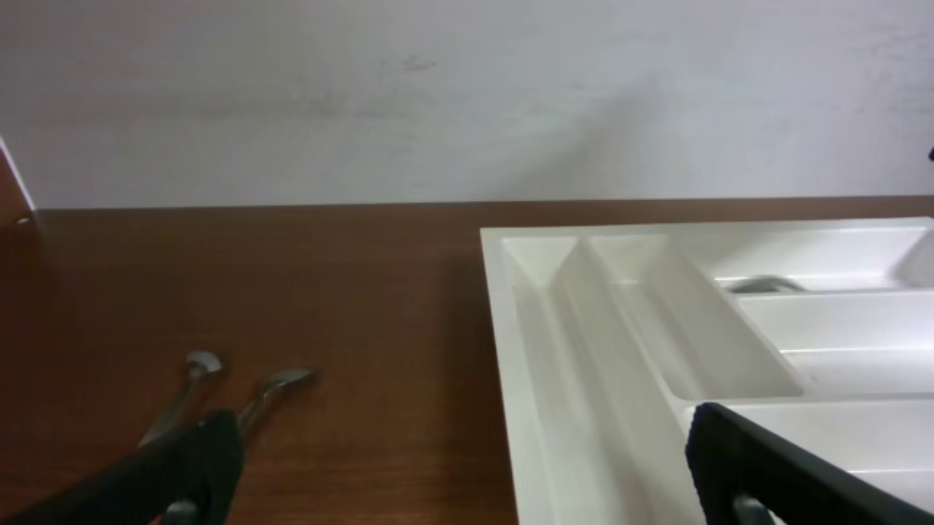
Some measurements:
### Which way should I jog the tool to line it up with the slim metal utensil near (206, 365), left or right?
Looks like left.

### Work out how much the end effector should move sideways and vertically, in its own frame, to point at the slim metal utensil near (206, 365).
Shift 19.5 cm to the left and 15.1 cm down.

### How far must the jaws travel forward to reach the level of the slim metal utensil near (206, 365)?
Approximately 21.1 cm.

